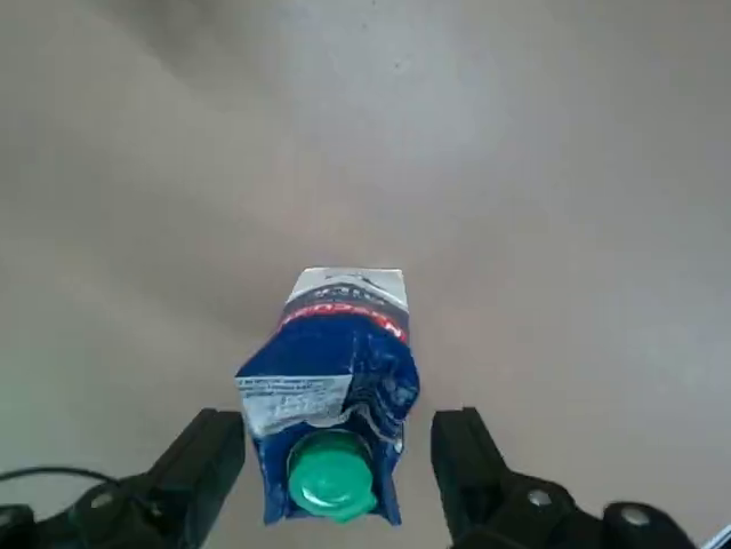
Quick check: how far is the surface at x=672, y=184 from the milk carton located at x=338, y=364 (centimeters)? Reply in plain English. Around 31.5 cm, point to point.
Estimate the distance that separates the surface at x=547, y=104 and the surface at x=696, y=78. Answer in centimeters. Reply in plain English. 10.8 cm or so.
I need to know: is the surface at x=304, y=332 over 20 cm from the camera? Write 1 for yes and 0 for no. 0
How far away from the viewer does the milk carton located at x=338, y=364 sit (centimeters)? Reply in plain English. The depth is 14.6 cm.
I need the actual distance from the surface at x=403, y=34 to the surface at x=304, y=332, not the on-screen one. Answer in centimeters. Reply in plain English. Estimated: 25.0 cm.
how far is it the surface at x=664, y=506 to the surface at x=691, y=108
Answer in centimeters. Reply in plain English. About 32.3 cm, straight-line.
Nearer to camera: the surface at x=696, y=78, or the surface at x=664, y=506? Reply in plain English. The surface at x=696, y=78 is the nearer one.
